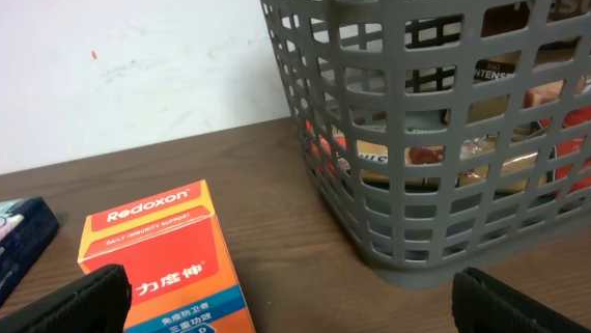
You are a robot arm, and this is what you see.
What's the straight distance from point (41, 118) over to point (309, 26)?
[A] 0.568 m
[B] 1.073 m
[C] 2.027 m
A
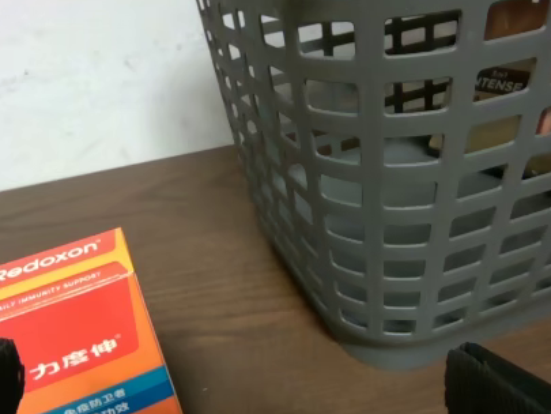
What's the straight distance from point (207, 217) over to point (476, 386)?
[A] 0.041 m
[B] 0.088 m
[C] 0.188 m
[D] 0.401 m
D
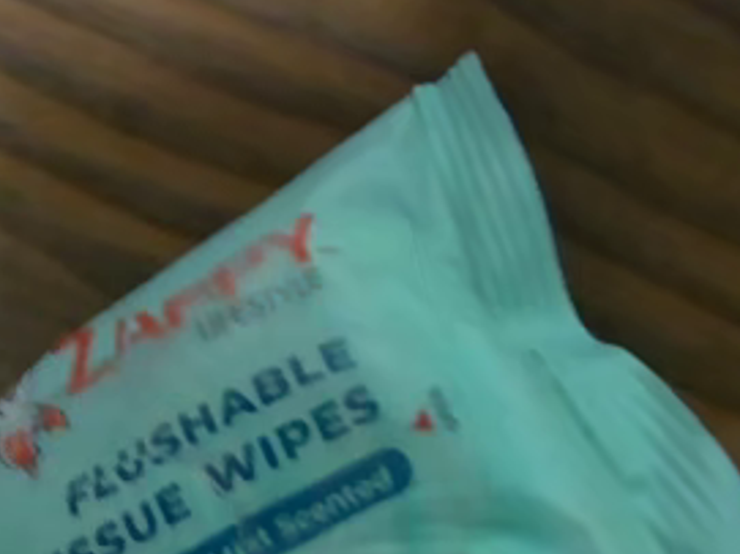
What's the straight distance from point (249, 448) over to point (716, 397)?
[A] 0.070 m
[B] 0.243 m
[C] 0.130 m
A
